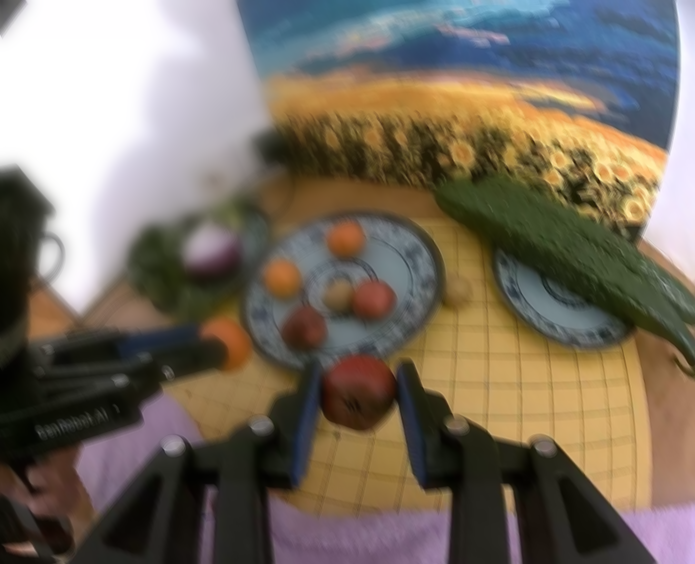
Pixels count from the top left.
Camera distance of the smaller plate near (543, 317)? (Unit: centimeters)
18.7 cm
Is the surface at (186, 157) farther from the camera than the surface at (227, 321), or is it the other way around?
the surface at (186, 157)
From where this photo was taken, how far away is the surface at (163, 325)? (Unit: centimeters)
29.6 cm
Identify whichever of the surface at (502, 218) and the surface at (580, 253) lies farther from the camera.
the surface at (502, 218)
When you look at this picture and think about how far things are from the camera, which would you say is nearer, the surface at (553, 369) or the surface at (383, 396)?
the surface at (383, 396)
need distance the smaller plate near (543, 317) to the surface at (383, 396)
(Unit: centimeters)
15.9 cm
